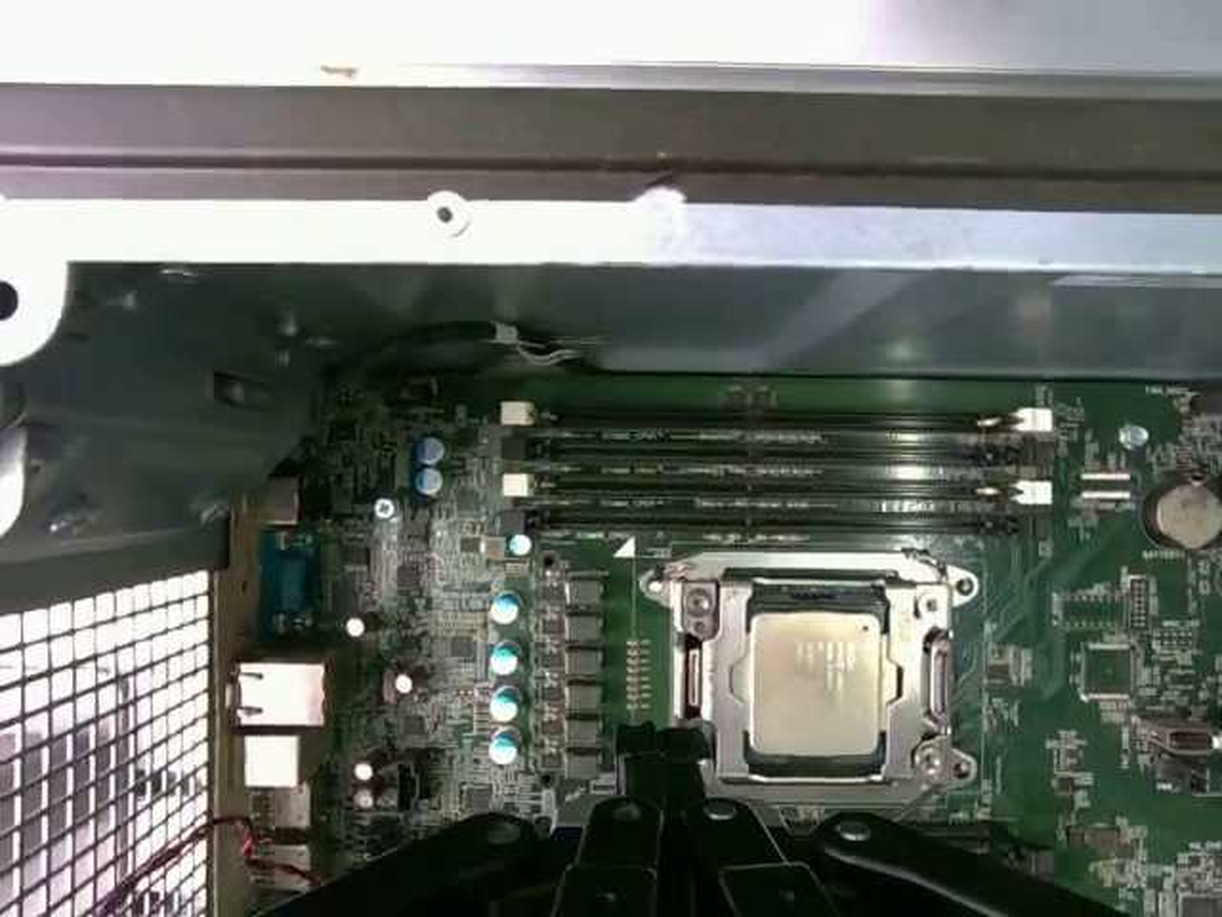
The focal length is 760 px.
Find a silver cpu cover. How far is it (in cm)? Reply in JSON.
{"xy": [812, 654], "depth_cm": 22.1}
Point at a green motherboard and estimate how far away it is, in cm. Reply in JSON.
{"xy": [485, 533], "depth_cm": 22.9}
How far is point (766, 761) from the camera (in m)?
0.23
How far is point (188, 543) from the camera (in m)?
0.18
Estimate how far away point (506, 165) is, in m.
0.08
